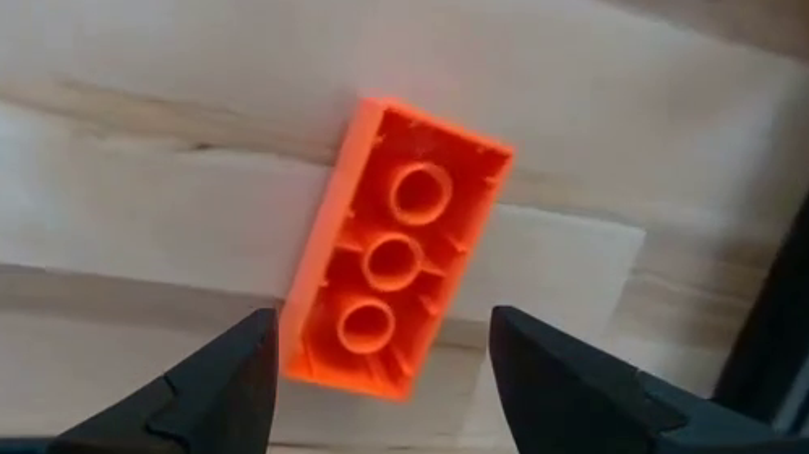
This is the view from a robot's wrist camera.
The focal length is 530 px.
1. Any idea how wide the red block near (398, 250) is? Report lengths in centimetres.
3.7 centimetres.
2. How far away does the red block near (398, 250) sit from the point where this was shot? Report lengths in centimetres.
12.3 centimetres.
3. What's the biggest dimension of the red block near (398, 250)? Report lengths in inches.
2.6 inches.
